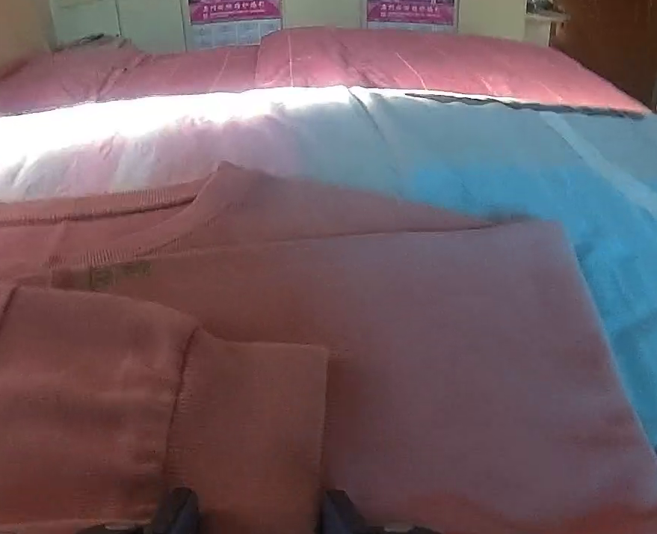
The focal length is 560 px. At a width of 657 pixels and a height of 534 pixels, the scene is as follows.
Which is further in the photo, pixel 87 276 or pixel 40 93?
pixel 40 93

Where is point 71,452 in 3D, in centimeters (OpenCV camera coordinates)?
(-8.8, 6.1, 16.9)

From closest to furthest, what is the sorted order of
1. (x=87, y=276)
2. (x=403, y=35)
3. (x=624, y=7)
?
(x=87, y=276), (x=403, y=35), (x=624, y=7)

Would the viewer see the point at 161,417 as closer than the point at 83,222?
Yes

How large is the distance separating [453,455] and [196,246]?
16.1cm

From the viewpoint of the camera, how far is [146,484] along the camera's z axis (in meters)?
0.154

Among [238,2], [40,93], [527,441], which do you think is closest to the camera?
[527,441]

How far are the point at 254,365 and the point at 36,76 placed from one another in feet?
5.815

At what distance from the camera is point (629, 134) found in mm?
435

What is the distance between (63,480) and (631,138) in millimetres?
482

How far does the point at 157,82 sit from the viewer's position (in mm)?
1477

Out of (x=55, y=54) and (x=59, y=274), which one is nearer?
(x=59, y=274)

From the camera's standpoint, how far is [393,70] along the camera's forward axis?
1.316 meters

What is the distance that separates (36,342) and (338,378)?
0.128 m

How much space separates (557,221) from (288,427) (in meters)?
0.206

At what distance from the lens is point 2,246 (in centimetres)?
28.0

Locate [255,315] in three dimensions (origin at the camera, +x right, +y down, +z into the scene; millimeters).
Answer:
(-30, 20, 229)

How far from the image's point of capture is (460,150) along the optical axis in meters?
0.374

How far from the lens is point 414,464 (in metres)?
0.172

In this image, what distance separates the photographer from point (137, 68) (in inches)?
66.14

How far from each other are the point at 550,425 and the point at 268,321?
118 millimetres

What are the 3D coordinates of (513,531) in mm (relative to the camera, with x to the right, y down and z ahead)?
(59, 78, 151)

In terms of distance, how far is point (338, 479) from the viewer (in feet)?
0.548
